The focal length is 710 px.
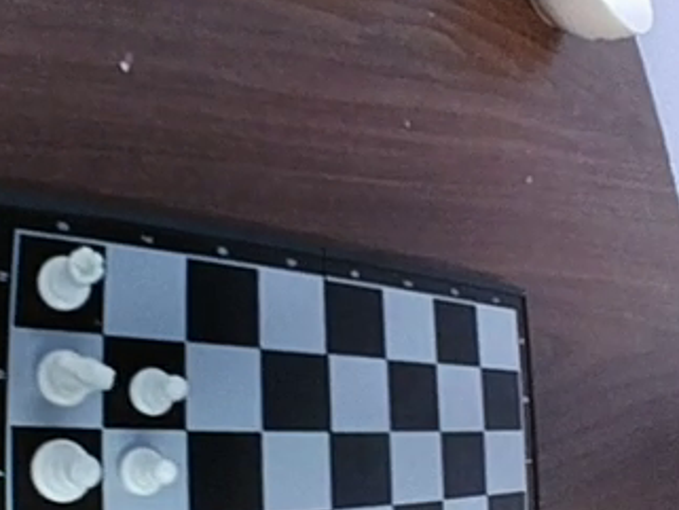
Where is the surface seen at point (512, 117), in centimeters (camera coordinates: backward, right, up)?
(-45.0, 11.2, 9.1)

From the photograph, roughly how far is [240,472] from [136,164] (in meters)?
0.126

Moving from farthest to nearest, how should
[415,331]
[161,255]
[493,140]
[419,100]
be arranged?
[493,140], [419,100], [415,331], [161,255]

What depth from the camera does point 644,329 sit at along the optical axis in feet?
1.646

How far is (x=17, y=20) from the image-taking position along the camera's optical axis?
254mm

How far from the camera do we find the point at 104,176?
26.3 cm

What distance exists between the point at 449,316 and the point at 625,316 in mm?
213

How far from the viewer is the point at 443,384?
12.81 inches

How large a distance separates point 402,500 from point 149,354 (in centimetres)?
12.9

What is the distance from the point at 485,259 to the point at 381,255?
7.9 cm

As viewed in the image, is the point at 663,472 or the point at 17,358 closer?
the point at 17,358

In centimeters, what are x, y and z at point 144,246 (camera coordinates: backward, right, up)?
(-24.8, -6.9, 0.4)

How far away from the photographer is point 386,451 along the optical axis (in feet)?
0.964

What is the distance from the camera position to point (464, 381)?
1.098 feet

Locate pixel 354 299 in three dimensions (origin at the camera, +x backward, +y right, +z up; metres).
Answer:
(-0.304, 0.006, -0.019)

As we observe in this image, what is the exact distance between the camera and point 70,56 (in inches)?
10.44

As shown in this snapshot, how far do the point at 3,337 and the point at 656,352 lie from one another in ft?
1.523

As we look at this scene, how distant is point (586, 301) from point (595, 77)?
0.207m

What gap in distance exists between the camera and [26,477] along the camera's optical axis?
7.87 inches

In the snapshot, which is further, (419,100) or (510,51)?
(510,51)

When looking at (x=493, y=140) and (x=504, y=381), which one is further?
(x=493, y=140)

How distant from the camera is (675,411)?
0.513 meters

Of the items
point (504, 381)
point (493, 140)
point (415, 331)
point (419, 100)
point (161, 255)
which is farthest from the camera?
point (493, 140)
